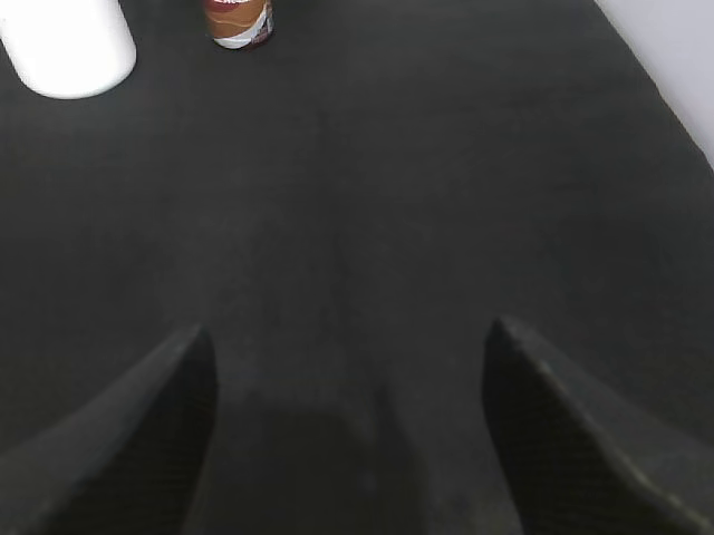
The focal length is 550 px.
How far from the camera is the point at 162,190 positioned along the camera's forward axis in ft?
1.045

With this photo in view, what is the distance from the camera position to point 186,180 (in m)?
0.323

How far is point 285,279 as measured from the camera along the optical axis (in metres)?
0.280

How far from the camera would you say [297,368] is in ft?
0.822

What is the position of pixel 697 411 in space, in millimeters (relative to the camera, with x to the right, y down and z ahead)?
(146, 71, 238)

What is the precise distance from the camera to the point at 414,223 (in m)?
0.302

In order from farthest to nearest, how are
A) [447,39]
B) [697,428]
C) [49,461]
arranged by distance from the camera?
[447,39] → [697,428] → [49,461]

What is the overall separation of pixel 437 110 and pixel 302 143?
0.092 meters

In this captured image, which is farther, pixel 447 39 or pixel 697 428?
pixel 447 39

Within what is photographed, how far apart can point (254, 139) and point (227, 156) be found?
2.1cm

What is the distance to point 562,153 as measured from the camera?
0.335 m

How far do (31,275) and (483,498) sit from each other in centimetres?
24.1

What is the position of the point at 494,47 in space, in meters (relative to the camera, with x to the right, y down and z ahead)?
(0.098, -0.146, 0.401)

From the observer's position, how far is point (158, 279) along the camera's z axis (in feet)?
0.921

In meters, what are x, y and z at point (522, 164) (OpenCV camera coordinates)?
(0.098, -0.050, 0.330)

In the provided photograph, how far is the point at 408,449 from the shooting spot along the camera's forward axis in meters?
0.229

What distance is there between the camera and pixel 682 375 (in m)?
0.249

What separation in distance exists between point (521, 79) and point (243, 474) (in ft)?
0.995

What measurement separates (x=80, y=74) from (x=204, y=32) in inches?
3.94

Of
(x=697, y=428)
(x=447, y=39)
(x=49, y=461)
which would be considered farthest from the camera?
(x=447, y=39)

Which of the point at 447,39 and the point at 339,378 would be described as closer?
the point at 339,378

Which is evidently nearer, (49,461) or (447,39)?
(49,461)

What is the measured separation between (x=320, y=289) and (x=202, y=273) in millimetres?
62
